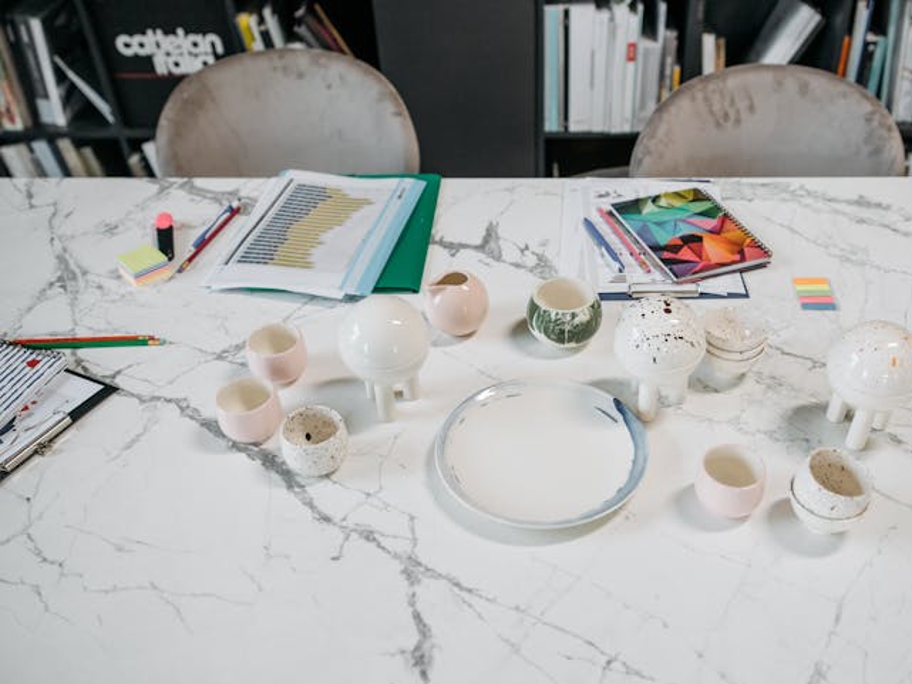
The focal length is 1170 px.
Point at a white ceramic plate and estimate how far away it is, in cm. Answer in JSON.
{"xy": [542, 452], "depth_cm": 136.9}
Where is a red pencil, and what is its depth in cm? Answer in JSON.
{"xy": [81, 339], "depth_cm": 153.7}
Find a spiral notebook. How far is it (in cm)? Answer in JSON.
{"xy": [690, 235], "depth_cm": 168.1}
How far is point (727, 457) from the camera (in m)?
1.329
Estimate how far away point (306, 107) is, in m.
2.032
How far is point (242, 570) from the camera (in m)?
1.254
